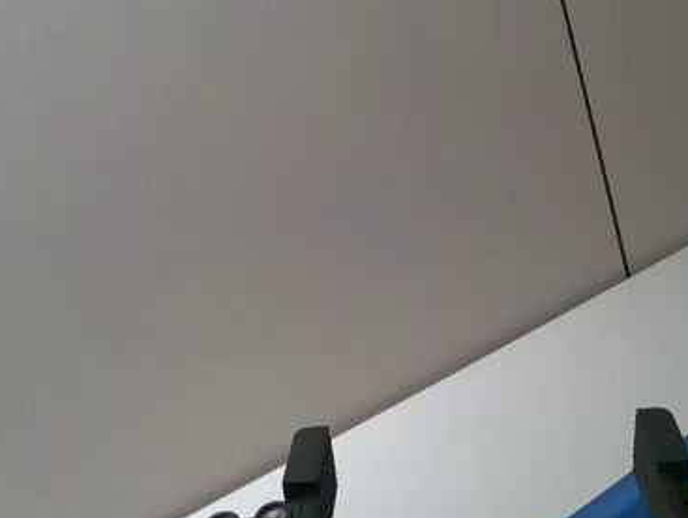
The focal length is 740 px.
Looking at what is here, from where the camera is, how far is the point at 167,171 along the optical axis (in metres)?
0.48

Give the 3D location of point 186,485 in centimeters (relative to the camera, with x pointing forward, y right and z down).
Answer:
(52.9, -10.4, 15.1)

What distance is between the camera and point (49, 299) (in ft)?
1.55

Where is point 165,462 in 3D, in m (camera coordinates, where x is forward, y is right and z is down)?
(0.521, -0.116, 0.133)

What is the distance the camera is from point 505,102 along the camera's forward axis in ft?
1.80

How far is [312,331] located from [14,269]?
19.2 cm

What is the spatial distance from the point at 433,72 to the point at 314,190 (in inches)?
4.83

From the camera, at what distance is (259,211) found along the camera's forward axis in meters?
0.50

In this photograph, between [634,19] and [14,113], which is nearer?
[14,113]

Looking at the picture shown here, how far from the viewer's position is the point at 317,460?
0.568 feet

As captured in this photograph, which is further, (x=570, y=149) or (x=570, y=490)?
(x=570, y=149)

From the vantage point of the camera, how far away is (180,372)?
510 millimetres

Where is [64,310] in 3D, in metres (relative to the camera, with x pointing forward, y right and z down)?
(0.476, -0.167, 0.030)

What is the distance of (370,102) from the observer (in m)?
0.52

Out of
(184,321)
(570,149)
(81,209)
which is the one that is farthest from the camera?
(570,149)

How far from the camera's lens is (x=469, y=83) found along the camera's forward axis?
536 mm

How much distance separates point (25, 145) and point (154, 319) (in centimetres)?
13.1

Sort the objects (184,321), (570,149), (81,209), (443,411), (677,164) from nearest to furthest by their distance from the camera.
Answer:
(81,209)
(184,321)
(443,411)
(570,149)
(677,164)

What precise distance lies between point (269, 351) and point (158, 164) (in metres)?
0.15

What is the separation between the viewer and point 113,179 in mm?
468

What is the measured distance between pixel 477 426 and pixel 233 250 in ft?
0.67

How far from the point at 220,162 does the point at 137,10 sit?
10.5cm
